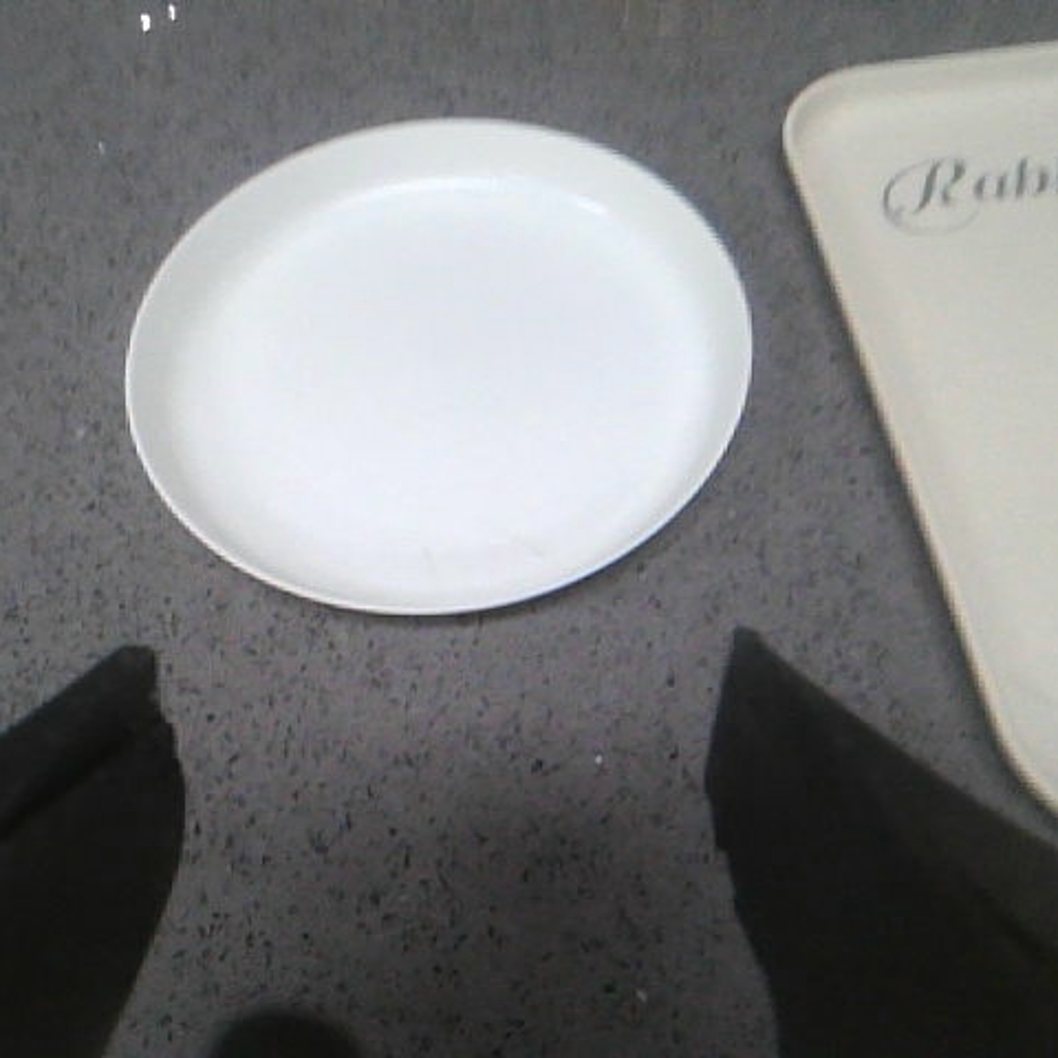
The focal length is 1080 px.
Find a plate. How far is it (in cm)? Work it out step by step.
Position in the image: (437, 364)
Edge pixels: (126, 366), (748, 366)
Apparent span = 748 − 126 = 622 px
True span ≈ 18.4 cm
Distance from the camera = focal length × true span ÷ apparent span = 1080 × 18.4 ÷ 622 = 31.9 cm
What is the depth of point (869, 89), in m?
0.376
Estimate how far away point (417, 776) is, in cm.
27.3
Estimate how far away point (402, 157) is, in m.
0.374
